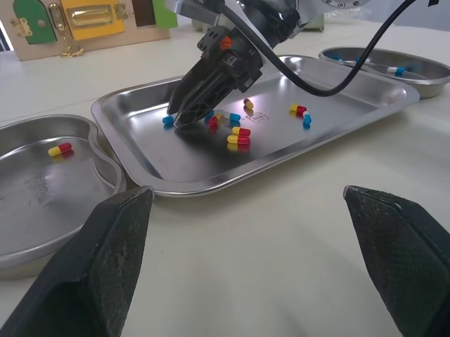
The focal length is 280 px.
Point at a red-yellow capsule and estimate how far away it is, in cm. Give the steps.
Location: (66, 147)
Endpoints: (48, 153), (71, 145)
Size in pixels = √((71 − 48)² + (153 − 145)²) = 24 px
True size ≈ 2.0 cm
Distance from the camera = focal length × true size ÷ size in pixels = 280 × 2.0 ÷ 24 = 23.3 cm
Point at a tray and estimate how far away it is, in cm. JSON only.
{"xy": [186, 161], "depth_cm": 23.3}
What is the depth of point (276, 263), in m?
0.146
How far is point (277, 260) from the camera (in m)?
0.148
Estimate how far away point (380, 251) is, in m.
0.081
